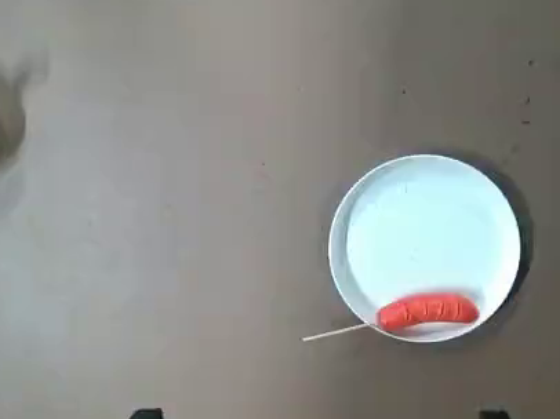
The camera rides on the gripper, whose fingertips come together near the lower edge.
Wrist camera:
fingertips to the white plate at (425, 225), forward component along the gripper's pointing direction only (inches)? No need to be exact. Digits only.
15

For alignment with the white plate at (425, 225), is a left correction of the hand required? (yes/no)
no

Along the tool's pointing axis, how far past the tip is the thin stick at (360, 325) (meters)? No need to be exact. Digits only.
0.38

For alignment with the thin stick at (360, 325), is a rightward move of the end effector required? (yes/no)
yes

